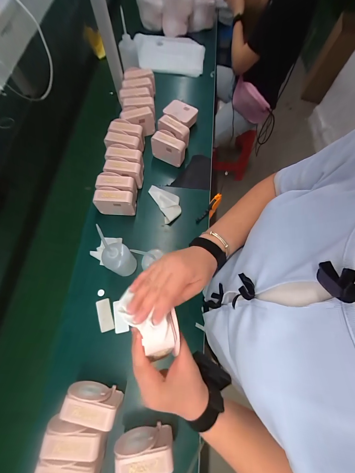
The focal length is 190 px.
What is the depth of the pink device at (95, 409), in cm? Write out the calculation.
Edge pixels: (65, 396), (117, 411)
True span across the line of sight ≈ 13.3 cm
Span in pixels = √((117 − 65)² + (411 − 396)²) = 54 px
Depth = focal length × true span / span in pixels = 190 × 13.3 / 54 = 46.8 cm
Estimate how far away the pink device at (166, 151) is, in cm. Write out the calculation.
Edge pixels: (151, 141), (184, 156)
True span across the line of sight ≈ 14.5 cm
Span in pixels = √((184 − 151)² + (156 − 141)²) = 36 px
Depth = focal length × true span / span in pixels = 190 × 14.5 / 36 = 76.5 cm
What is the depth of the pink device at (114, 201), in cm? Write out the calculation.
Edge pixels: (92, 202), (135, 203)
True span across the line of sight ≈ 15.0 cm
Span in pixels = √((135 − 92)² + (203 − 202)²) = 43 px
Depth = focal length × true span / span in pixels = 190 × 15.0 / 43 = 66.3 cm
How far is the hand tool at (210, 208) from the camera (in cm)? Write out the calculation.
Edge pixels: (220, 193), (197, 223)
True span across the line of sight ≈ 14.2 cm
Span in pixels = √((220 − 197)² + (223 − 193)²) = 38 px
Depth = focal length × true span / span in pixels = 190 × 14.2 / 38 = 71.0 cm
